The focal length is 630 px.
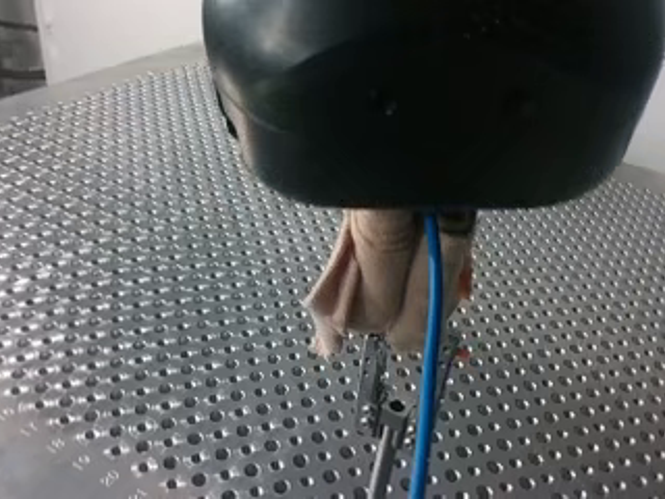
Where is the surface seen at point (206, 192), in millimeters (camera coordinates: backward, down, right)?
(-614, -55, -120)

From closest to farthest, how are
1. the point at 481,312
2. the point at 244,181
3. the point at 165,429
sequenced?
the point at 165,429
the point at 481,312
the point at 244,181

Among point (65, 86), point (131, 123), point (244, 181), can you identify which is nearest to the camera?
point (244, 181)

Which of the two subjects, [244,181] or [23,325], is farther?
[244,181]

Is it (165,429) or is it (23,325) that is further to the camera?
(23,325)

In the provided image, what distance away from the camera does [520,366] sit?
17.79 inches

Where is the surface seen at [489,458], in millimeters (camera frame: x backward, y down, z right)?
(-378, 128, 96)

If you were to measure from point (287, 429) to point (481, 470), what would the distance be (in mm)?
119

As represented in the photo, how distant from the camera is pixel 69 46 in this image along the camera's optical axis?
1.904 meters

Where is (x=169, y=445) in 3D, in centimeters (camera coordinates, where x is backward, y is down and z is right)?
(-37.3, 11.5, -9.5)

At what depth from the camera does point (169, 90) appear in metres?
0.806

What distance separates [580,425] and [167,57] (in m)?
0.740

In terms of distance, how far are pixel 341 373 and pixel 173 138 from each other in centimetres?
38.5

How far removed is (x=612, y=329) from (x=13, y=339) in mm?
447

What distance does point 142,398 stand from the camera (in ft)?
1.299

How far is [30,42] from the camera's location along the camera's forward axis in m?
2.360

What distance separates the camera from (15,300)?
46.0 cm

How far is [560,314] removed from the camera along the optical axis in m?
0.515

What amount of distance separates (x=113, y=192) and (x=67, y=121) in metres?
0.161

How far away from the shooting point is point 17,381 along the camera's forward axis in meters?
0.398

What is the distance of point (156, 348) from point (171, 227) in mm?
153

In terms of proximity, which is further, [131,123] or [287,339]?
[131,123]

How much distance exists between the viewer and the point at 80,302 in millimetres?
465
